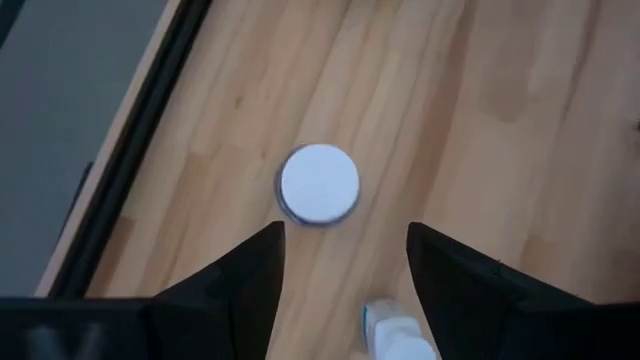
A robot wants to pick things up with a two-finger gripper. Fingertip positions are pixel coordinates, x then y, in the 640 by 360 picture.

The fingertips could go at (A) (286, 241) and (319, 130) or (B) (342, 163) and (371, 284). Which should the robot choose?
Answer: A

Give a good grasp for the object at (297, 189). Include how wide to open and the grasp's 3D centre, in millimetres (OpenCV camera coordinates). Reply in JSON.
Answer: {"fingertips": [[272, 158], [362, 217]], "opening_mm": 77, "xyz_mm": [-3, 3, 233]}

